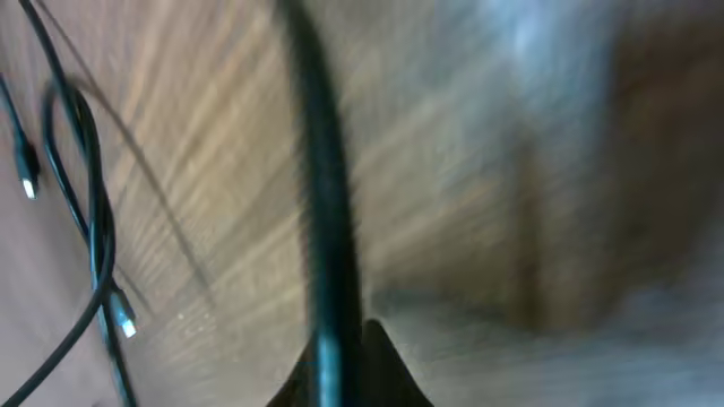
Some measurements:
Q1. How far off is the spot at pixel 622,266 from whoever took this picture in millimetres?
A1. About 69mm.

Q2. Taking 280mm as the threshold, is the spot at pixel 259,266 beyond it from the camera? Answer yes or no.
A2. No.

Q3. The spot at pixel 78,106 is how far from the camera in millimetres?
A3. About 182mm.

Q4. how far apart the spot at pixel 622,266 and the spot at pixel 594,271
Use millimetres.
A4. About 5mm.

Q5. How far is the spot at pixel 337,154 located from the spot at pixel 259,266 in millimetres?
A5. About 65mm.

